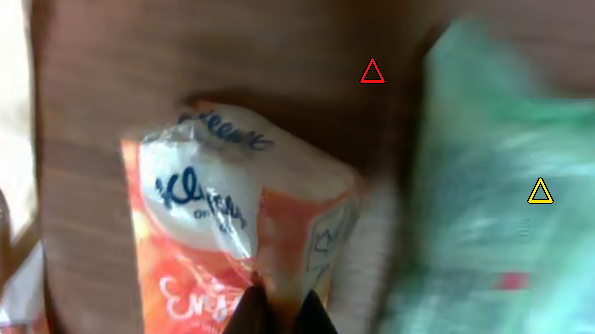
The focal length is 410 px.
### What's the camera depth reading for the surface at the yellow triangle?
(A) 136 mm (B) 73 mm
B

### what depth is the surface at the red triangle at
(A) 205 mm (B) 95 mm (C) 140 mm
B

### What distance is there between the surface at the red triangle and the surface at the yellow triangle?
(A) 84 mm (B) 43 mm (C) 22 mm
B

